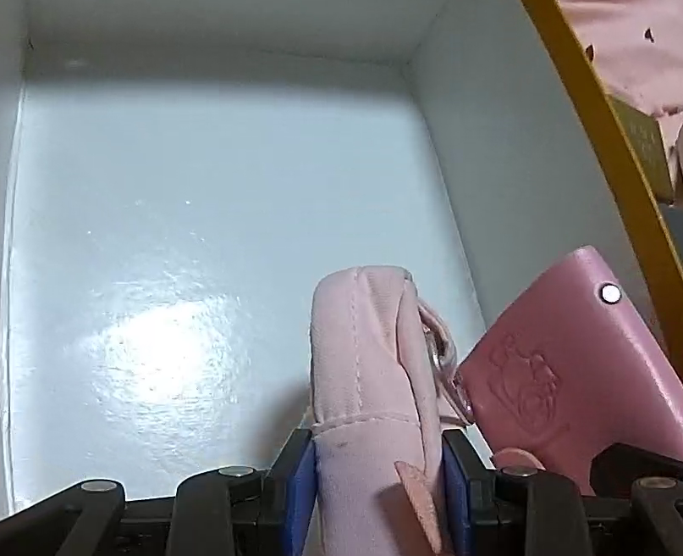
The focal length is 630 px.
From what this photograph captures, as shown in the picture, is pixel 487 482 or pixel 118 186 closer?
pixel 487 482

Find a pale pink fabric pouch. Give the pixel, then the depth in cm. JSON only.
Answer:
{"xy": [366, 374], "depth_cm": 14.4}

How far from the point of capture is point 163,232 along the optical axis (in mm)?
258

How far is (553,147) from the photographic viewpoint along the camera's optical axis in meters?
0.242

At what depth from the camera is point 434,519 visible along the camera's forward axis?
0.395 ft

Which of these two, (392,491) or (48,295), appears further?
(48,295)

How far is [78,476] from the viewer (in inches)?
8.01

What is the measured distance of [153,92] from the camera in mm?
285

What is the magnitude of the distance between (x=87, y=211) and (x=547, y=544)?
0.228 meters

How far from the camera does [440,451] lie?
0.133m

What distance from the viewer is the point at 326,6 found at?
0.297 meters

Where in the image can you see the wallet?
[569, 374]

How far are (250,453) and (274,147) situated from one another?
5.67 inches

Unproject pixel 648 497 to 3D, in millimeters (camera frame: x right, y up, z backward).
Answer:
(47, -34, -86)

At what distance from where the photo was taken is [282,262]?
0.270m

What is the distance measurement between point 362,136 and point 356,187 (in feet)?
0.106

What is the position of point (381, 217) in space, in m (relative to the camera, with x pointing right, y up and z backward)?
(0.019, 0.029, -0.299)

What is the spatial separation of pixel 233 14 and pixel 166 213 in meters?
0.107
